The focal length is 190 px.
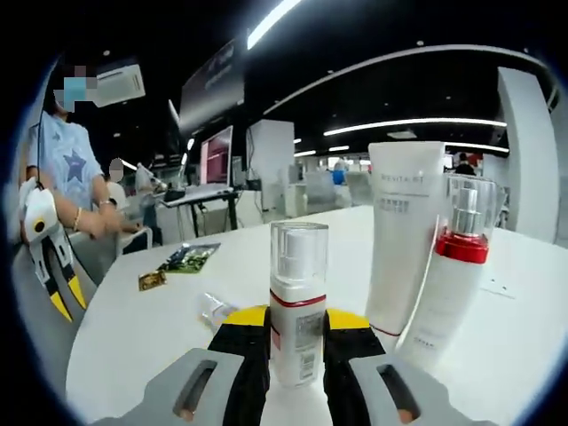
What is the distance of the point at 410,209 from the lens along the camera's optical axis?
10.8 cm

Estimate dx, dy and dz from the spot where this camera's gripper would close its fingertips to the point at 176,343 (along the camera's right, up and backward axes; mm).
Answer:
(-146, -81, -18)

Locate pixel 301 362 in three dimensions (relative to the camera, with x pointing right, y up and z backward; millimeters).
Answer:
(3, -86, -92)

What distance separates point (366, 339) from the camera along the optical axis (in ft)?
0.23

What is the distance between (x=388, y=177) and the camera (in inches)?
4.64

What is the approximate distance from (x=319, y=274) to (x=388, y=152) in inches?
3.80

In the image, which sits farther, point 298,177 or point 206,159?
point 298,177

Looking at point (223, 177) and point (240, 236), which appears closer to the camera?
point (240, 236)

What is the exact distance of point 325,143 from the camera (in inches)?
199.99

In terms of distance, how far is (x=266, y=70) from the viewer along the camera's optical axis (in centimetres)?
229.1

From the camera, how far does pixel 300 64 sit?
2.13m

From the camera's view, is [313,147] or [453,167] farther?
[313,147]

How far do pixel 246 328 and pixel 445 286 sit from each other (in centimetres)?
11.0

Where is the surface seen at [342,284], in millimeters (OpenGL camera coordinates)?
(72, -96, -276)

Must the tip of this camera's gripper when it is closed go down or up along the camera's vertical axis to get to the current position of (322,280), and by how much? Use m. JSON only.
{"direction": "up", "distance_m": 0.025}

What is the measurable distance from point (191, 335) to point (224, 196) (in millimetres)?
581

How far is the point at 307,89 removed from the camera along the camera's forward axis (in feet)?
9.63

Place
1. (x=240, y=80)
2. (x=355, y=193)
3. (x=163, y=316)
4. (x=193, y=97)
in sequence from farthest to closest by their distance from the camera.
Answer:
(x=355, y=193) > (x=193, y=97) > (x=240, y=80) > (x=163, y=316)

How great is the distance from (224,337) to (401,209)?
0.415 feet

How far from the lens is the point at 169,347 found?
0.452 feet

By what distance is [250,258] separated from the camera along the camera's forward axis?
0.38 metres

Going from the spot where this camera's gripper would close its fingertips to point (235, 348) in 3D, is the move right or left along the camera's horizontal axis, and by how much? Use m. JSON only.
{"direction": "left", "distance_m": 0.036}

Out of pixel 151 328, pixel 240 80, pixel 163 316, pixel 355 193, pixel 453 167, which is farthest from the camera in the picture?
pixel 453 167

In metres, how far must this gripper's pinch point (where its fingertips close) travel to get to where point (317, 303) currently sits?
0.04

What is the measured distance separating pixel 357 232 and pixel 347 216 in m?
0.23

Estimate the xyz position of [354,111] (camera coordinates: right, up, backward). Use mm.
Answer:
(1397, 2643, -3741)

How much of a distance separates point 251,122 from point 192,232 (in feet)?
11.97
